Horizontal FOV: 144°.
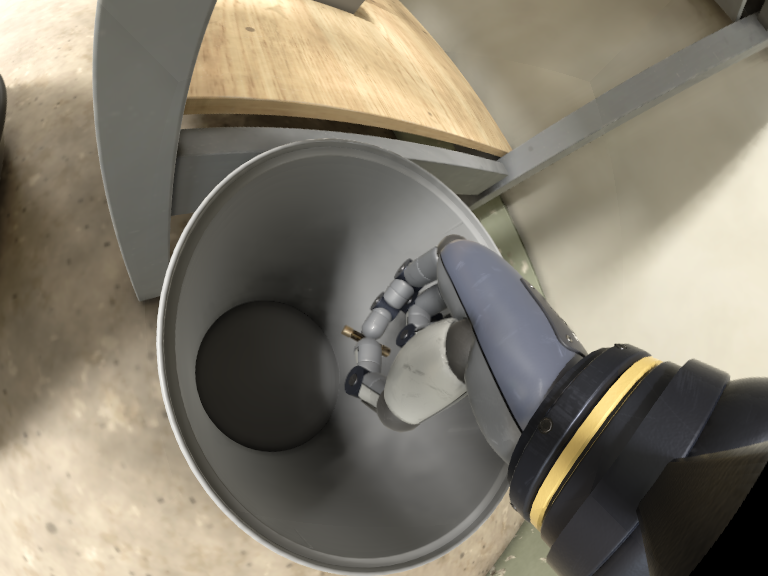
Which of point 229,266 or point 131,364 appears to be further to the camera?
point 131,364

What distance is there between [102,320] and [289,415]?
0.841 feet

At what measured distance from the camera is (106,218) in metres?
0.26

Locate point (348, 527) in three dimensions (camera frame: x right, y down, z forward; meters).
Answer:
(-0.020, 0.136, 0.135)

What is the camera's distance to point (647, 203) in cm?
36.1

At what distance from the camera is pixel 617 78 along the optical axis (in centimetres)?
32.5

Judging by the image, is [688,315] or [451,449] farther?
[688,315]

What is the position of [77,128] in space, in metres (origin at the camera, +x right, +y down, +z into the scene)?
(-0.458, -0.238, 0.241)

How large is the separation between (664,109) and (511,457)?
1.928ft

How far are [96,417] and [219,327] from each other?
0.19 metres

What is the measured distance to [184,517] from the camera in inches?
8.66

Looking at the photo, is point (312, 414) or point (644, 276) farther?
point (644, 276)

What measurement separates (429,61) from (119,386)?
61.1cm

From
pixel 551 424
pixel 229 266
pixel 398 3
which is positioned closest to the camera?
pixel 551 424

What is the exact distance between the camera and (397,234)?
0.841ft

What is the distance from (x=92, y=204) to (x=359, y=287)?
371 mm

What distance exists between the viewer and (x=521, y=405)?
0.224 ft

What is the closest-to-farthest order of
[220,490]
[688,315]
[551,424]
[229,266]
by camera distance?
[551,424] → [220,490] → [229,266] → [688,315]

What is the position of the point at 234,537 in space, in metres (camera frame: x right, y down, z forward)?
(-0.176, 0.294, 0.243)

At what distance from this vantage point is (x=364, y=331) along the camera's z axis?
0.18 meters

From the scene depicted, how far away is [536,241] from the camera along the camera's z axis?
53.3 centimetres

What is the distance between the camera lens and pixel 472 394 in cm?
8.4

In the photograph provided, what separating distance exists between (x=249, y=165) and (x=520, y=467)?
0.483ft
